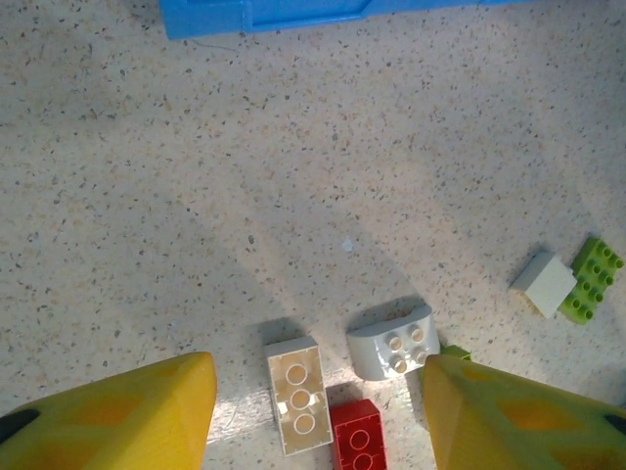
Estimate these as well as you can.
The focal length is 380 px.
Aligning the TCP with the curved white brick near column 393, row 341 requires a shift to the right.
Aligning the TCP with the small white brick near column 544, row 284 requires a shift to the right.
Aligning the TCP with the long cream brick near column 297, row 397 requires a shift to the left.
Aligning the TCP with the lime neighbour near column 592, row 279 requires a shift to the right.
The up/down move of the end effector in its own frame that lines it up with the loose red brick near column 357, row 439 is 15.5 cm down.
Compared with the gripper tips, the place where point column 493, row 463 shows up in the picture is lower.
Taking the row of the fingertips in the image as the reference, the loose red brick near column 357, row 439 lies below it.
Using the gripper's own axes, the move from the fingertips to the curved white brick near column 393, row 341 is 4.8 cm right, 9.8 cm down and 11.9 cm forward.
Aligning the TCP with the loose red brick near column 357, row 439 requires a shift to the right.
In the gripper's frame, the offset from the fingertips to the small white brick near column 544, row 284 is 16.6 cm right, 8.7 cm down and 16.7 cm forward.
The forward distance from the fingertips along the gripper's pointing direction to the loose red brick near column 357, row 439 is 9.0 cm.
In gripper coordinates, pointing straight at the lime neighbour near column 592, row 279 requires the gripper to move down.
